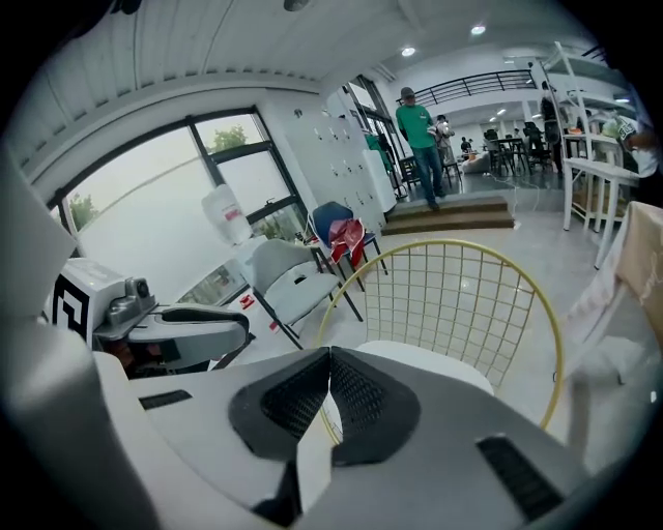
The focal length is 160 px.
1. i need the depth for point (x=434, y=178)
I need it in metres. Answer in JSON.
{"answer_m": 1.93}
2. Point (x=448, y=216) or point (x=337, y=340): which one is nearer the camera? Answer in JSON.
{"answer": "point (x=337, y=340)"}
3. depth of point (x=340, y=158)
I need it in metres. Answer in JSON.
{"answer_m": 1.64}
4. What's the camera-distance offset of point (x=371, y=157) beyond point (x=334, y=329), in metres? Answer in JSON.
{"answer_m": 0.82}
5. Could you work out the distance between point (x=448, y=216) and point (x=337, y=340), in metres? Answer in JSON.
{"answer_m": 2.07}
